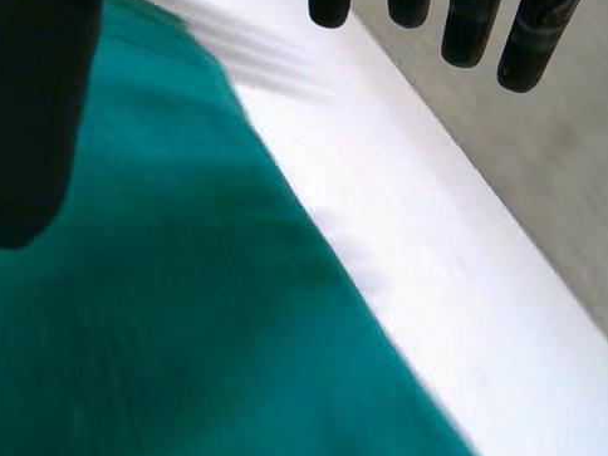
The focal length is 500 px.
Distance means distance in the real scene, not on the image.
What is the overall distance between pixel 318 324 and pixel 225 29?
270 mm

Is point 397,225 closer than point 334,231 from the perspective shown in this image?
No

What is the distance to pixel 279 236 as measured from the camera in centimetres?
26.7

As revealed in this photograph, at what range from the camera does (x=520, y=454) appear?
11.68 inches

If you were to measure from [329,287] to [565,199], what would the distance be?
1.490 feet

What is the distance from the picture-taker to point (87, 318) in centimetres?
17.1

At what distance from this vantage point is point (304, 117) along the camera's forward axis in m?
0.39

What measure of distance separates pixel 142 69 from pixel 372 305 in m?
0.19

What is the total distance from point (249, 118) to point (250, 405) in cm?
19.5

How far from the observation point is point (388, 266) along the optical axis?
0.33 metres

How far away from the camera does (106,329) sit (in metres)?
0.17

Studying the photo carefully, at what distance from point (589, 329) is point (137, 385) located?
535 millimetres

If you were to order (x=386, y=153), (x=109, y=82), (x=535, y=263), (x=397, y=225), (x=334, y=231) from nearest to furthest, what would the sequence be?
(x=109, y=82)
(x=334, y=231)
(x=397, y=225)
(x=386, y=153)
(x=535, y=263)

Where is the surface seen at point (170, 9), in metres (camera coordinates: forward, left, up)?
(0.357, 0.099, 0.161)

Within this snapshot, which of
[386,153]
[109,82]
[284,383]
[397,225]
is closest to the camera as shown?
[284,383]

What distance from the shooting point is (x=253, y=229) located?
10.09 inches

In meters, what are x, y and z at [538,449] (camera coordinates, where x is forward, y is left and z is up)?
(0.312, -0.147, -0.138)

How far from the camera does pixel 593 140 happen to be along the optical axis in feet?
1.89

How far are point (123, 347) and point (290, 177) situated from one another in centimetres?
17.1

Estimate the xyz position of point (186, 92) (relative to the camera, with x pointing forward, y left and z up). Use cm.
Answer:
(28.8, 6.9, 8.0)

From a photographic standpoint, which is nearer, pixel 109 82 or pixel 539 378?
pixel 109 82

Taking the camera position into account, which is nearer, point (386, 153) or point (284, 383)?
point (284, 383)

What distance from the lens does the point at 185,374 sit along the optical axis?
182mm
